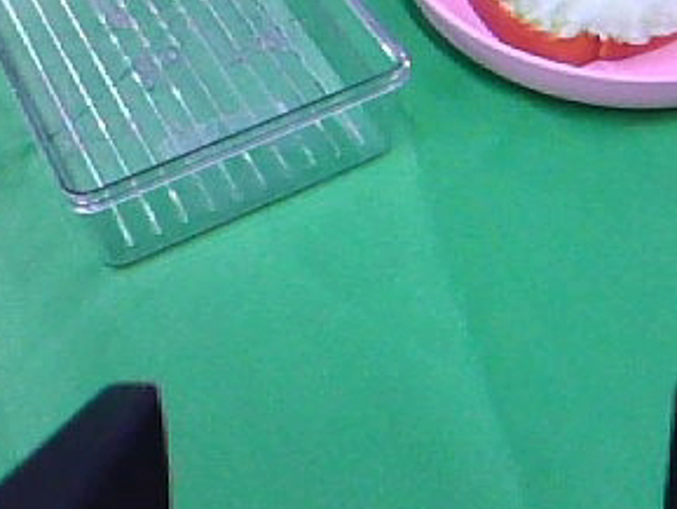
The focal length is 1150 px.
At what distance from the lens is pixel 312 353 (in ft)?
1.351

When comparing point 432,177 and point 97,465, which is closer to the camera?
point 97,465

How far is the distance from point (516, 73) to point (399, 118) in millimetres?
52

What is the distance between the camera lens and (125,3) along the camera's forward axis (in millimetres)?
520

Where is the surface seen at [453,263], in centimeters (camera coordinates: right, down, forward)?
(4.3, 0.4, 43.1)

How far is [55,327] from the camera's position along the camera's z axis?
42.4cm

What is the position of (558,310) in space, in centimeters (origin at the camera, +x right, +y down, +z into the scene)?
(8.0, 2.0, 41.6)

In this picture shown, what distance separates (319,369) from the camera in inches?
16.06

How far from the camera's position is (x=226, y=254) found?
438mm

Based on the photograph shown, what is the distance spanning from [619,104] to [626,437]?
139mm

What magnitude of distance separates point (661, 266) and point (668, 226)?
19mm

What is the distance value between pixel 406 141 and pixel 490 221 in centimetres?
5.2

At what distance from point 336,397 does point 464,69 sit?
164mm

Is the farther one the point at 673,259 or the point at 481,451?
the point at 673,259

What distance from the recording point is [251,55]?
0.497m

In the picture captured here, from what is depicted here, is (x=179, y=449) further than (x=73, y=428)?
Yes

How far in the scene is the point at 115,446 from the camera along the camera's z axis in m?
0.104

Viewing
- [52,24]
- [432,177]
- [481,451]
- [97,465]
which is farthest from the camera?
[52,24]

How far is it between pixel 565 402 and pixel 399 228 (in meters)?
0.093

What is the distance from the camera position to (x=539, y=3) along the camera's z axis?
472 millimetres

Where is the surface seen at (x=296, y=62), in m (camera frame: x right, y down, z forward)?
(-0.018, -0.082, 0.493)

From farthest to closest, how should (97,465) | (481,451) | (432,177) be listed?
(432,177) > (481,451) > (97,465)

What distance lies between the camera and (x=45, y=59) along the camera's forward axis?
502 mm
